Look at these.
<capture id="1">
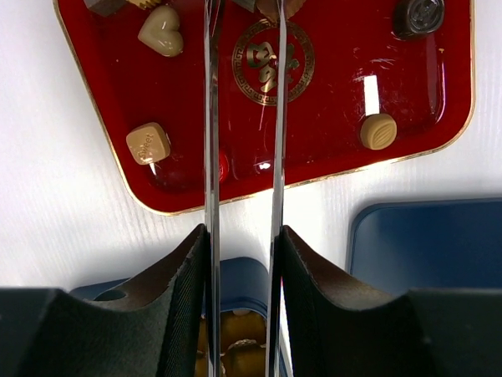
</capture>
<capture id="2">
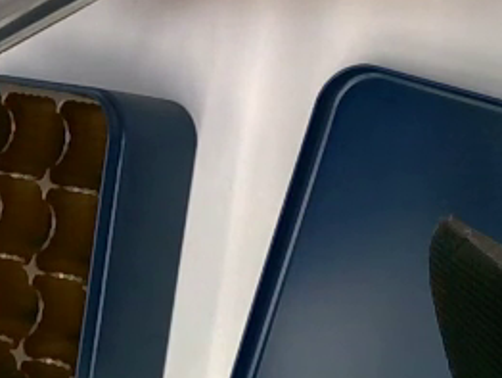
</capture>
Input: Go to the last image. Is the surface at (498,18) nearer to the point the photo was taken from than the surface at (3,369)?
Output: Yes.
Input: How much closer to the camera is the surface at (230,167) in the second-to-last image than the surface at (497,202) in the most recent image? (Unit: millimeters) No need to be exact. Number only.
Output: 52
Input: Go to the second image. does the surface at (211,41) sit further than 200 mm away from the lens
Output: Yes.
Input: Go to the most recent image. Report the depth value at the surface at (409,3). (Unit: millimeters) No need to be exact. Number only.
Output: 314
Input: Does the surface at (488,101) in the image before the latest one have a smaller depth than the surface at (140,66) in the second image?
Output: Yes.
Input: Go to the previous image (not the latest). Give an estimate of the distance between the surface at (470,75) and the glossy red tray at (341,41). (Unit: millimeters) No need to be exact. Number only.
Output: 83
